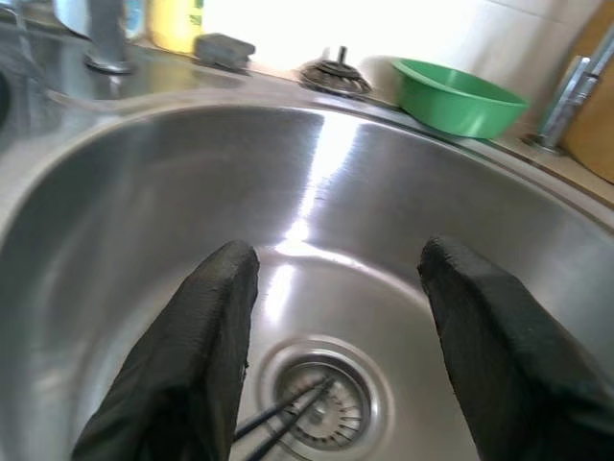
(1) whats closer to the camera pixel x=228, y=29 or the drain strainer near x=317, y=404
Solution: the drain strainer near x=317, y=404
(2) Out of pixel x=324, y=396 and pixel x=517, y=48, which is closer in?
Solution: pixel x=324, y=396
(3) Is the gap between the camera and pixel x=608, y=38 smaller than 700 millimeters?
Solution: yes
(4) What's the distance to pixel x=148, y=146 from the camera position?
Solution: roughly 262 millimeters
(5) Calculate the distance from the drain strainer near x=317, y=404 to pixel x=517, y=48.
Solution: roughly 443 millimeters
